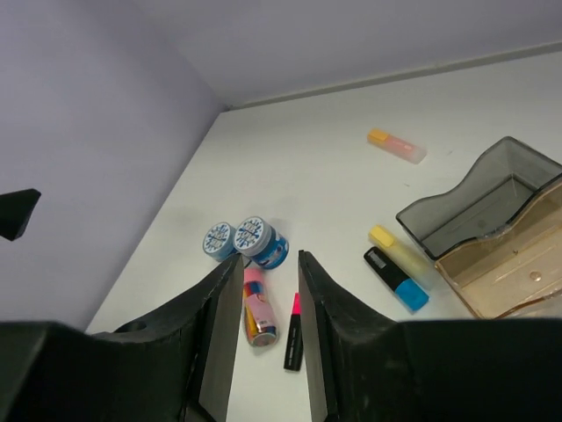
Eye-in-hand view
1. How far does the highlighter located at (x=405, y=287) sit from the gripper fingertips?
31.0 centimeters.
